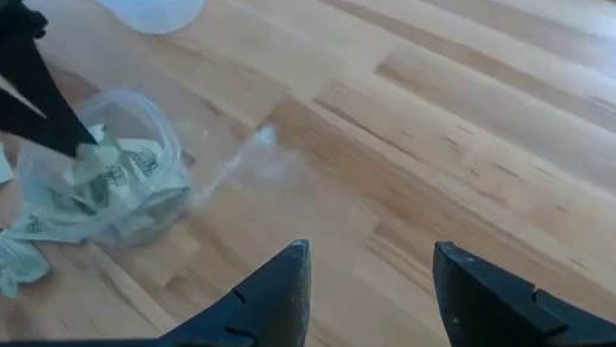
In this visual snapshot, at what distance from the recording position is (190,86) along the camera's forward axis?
329 millimetres

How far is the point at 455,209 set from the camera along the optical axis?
0.240 metres

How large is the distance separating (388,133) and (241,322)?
22.8 centimetres

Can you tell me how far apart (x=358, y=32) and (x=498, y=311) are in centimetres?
29.3

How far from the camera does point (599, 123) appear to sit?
0.814ft

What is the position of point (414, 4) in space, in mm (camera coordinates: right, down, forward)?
(91, -143, 327)

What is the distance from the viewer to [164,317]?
0.244 meters

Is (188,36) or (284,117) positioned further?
(188,36)

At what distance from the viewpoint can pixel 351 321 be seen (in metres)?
0.222

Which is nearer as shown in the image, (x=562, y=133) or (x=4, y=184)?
(x=562, y=133)

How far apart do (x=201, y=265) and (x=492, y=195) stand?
0.193m

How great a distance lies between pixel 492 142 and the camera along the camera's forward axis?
0.257m

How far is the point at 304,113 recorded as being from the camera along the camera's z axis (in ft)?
0.970

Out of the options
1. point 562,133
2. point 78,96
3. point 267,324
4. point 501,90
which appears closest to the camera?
point 267,324

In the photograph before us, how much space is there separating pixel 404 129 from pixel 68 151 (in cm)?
20.4

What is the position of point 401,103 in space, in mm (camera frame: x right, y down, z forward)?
(69, -51, 284)

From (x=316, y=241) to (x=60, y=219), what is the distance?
15.3 cm

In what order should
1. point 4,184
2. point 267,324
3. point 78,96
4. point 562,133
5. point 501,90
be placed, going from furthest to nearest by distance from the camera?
point 78,96
point 4,184
point 501,90
point 562,133
point 267,324

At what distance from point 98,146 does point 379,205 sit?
0.553ft

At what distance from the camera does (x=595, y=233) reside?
0.713 feet

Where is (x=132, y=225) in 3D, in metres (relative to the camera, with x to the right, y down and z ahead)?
(-0.110, 0.033, 0.252)

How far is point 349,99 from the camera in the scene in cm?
29.4
